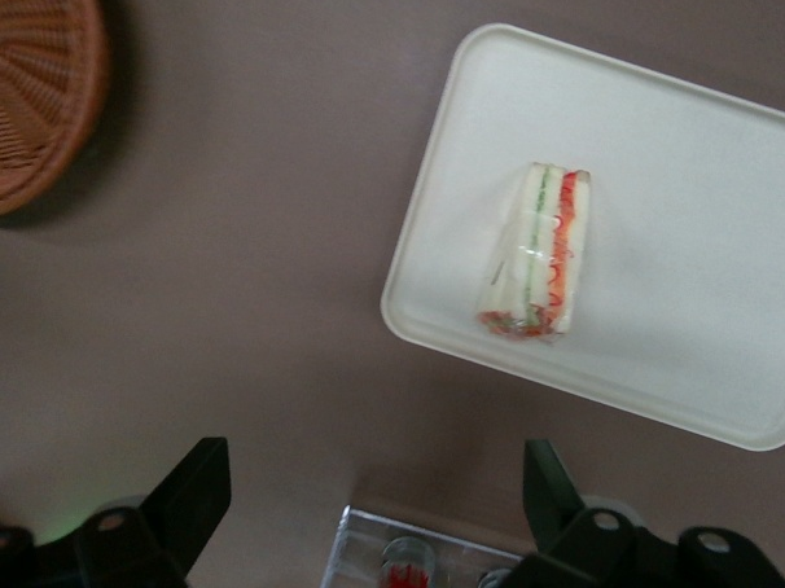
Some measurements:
The Euclidean distance from the gripper fingertips to the tray near (697, 334) is 356 mm.
To be level with the round brown wicker basket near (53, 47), the gripper must still advance 281 mm.
Along its own axes, the gripper should go toward the round brown wicker basket by 282 mm to the left and 201 mm up.
